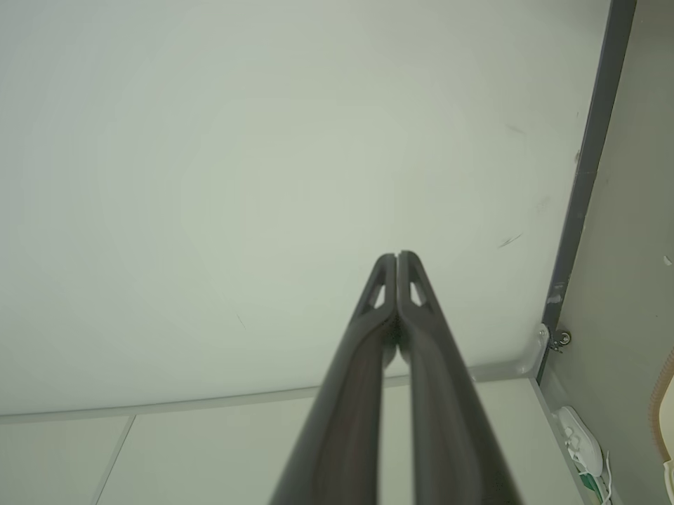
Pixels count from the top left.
pixel column 96, row 242 camera range	0.73m.
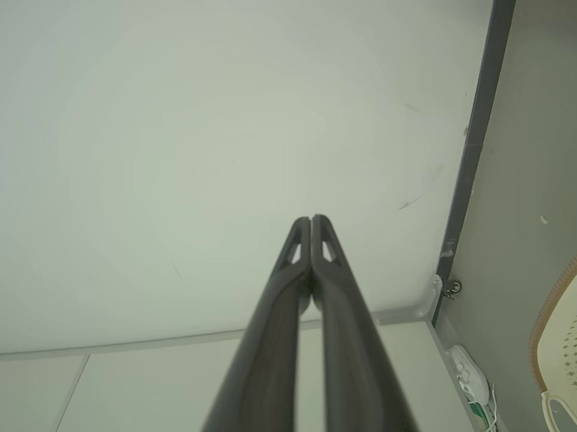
pixel column 422, row 285 camera range	0.95m.
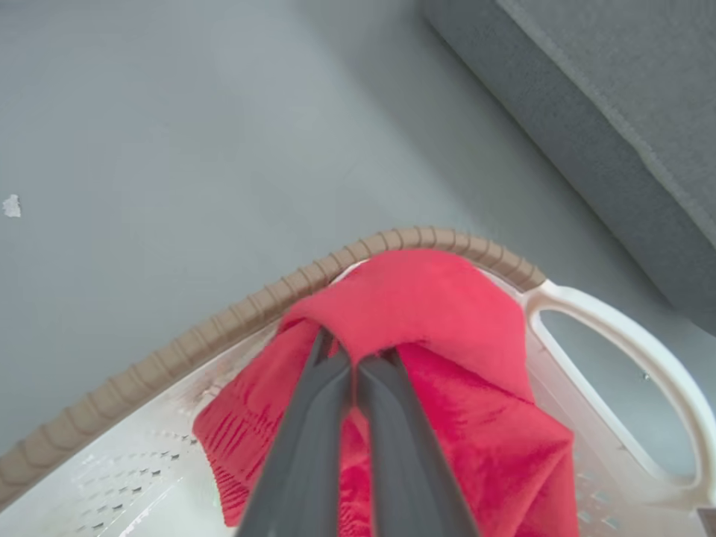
pixel column 668, row 461 camera range	0.33m.
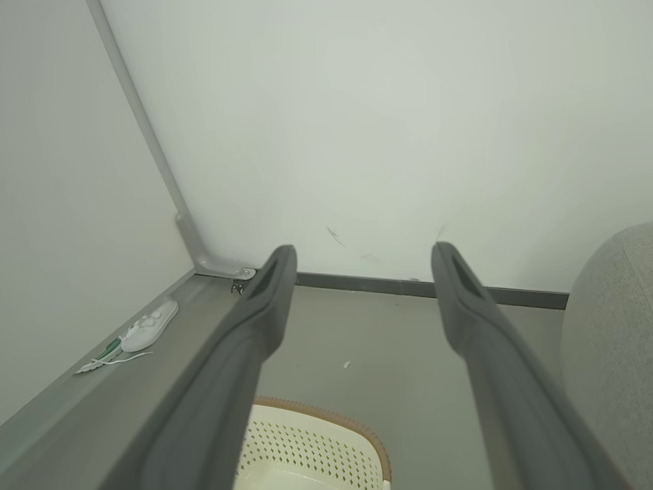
pixel column 354, row 253 camera range	0.82m.
